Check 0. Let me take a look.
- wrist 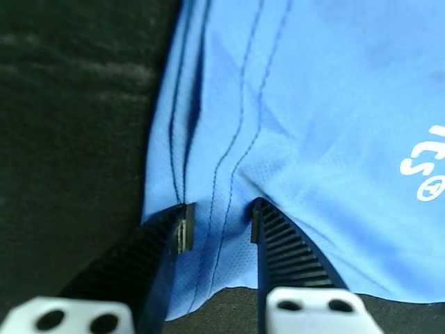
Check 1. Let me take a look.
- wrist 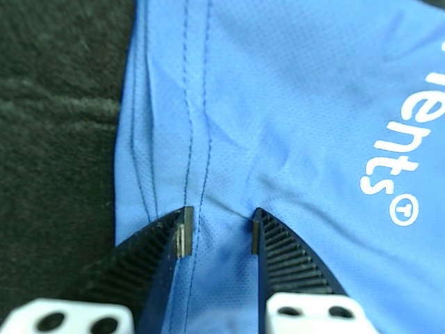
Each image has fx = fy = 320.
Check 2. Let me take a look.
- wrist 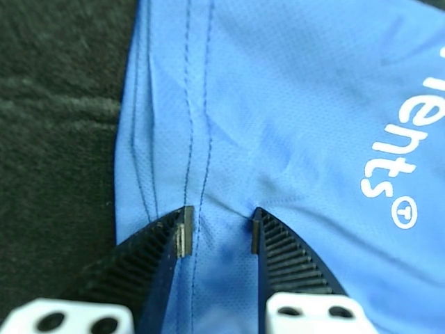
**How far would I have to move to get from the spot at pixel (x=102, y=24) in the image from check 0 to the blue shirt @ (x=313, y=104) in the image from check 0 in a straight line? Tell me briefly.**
Approximately 7.8cm.

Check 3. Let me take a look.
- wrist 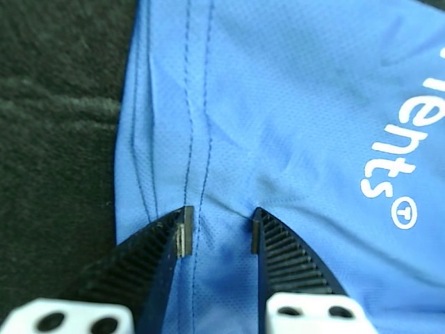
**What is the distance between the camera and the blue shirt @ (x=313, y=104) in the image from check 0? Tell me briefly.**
Somewhere near 12.1cm.

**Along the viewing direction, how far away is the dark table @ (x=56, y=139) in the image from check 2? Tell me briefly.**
Approximately 12.5cm.

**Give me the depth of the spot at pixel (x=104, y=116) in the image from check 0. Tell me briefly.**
About 10.8cm.

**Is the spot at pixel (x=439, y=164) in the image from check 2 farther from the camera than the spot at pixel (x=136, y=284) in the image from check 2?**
yes

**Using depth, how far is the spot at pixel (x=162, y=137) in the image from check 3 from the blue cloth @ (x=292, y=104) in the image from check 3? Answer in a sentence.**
It comes to 5.2cm.

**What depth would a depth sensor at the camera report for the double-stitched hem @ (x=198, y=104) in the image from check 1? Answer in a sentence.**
It's 11.3cm away.

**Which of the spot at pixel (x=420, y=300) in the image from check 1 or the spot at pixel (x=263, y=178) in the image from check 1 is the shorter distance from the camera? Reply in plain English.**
The spot at pixel (x=263, y=178) in the image from check 1, by the look of it.

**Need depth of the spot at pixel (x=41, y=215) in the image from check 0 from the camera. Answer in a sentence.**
The spot at pixel (x=41, y=215) in the image from check 0 sits about 12.2cm away.

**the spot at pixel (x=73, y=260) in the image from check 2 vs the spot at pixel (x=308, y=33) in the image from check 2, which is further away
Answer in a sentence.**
The spot at pixel (x=73, y=260) in the image from check 2 is further away.

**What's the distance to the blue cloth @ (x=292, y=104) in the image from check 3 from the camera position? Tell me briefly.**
Around 12.4cm.

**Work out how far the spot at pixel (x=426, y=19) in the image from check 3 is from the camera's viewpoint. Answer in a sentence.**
It's about 11.5cm away.

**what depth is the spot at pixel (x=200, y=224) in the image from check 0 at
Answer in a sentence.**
It's roughly 13.5cm from the lens.

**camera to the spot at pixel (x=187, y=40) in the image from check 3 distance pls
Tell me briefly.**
About 10.9cm from the camera.

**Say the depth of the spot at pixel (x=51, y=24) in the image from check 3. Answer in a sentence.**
The depth is 10.5cm.

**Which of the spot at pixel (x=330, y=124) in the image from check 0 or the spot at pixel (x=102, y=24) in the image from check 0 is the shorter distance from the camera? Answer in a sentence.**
That's the spot at pixel (x=102, y=24) in the image from check 0.

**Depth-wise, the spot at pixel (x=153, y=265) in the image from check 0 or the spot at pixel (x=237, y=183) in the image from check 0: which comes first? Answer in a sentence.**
The spot at pixel (x=153, y=265) in the image from check 0 is in front.

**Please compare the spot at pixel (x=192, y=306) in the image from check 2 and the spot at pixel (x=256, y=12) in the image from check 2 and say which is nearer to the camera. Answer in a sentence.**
I'd say the spot at pixel (x=256, y=12) in the image from check 2.

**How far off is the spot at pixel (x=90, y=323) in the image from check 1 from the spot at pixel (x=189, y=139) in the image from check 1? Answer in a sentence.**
The distance is about 6.7cm.

